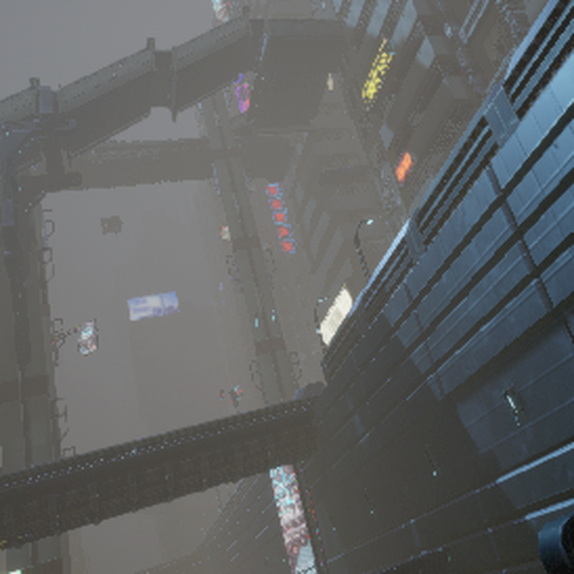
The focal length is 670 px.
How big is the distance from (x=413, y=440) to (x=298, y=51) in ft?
111

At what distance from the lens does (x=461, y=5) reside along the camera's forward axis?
118 ft

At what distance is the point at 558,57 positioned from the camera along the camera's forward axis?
12.0m

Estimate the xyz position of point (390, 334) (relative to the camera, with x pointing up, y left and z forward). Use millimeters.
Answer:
(-1438, -3338, 21478)

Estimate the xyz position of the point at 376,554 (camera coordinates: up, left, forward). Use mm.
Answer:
(-9472, -3423, 25766)

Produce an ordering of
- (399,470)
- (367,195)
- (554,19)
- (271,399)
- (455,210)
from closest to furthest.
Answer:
(554,19), (455,210), (399,470), (271,399), (367,195)

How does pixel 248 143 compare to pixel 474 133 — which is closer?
pixel 474 133

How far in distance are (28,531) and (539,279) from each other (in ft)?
73.7

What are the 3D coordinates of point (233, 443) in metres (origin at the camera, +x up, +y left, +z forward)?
(-6.27, 1.90, 30.41)

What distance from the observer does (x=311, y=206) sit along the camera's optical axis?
215 feet

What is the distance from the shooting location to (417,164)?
38.6 m

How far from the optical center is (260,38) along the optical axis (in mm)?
47440

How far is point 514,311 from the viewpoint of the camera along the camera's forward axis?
14.3m

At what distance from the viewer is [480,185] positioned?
14.7 meters

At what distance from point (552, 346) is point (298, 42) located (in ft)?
124

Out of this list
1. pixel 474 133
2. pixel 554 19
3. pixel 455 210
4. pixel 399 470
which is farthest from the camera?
pixel 399 470

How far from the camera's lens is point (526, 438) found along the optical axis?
15.1m

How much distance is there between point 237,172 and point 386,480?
133ft

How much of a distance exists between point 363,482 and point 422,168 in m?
19.0

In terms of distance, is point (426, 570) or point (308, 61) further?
point (308, 61)

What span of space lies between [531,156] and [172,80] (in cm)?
3653

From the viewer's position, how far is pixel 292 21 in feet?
151

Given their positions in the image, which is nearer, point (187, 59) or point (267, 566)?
point (187, 59)
